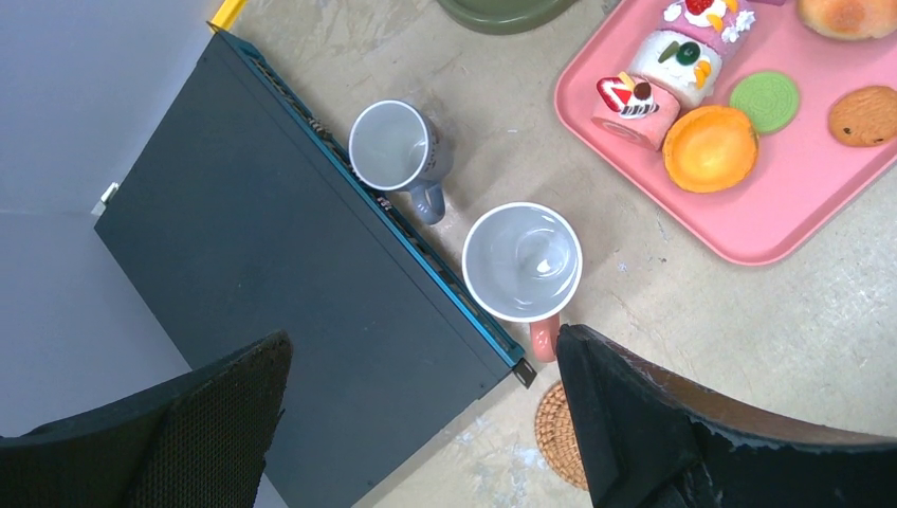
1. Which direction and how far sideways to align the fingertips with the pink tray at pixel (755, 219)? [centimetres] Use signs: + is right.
23.6
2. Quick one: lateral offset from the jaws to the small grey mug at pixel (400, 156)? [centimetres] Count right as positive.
-3.5
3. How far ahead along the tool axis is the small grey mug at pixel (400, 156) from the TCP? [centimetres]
22.0
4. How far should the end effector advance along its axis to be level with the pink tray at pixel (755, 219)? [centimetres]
17.1
